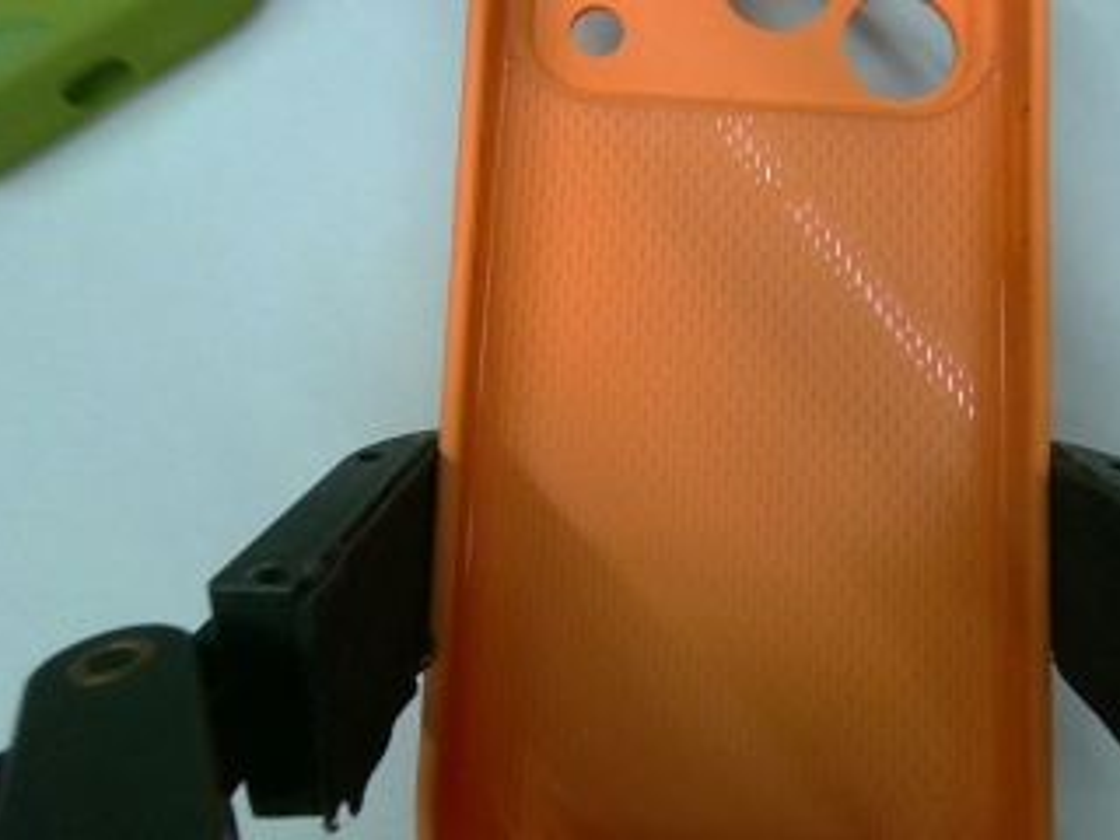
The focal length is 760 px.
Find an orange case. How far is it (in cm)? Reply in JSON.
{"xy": [743, 663], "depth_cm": 8.3}
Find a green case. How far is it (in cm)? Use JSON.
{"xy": [26, 61], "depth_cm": 12.2}
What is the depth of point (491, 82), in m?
0.090
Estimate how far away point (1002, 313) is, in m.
0.090
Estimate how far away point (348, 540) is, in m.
0.065
